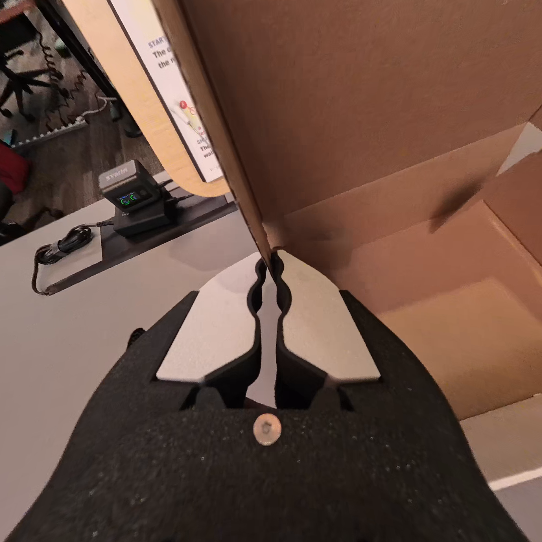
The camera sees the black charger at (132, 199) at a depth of 39 centimeters.
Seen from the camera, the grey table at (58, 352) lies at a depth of 37 centimeters.
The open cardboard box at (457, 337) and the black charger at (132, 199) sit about 51 centimeters from each other.
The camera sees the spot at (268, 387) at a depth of 29 centimeters.
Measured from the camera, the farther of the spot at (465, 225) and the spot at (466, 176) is the spot at (465, 225).
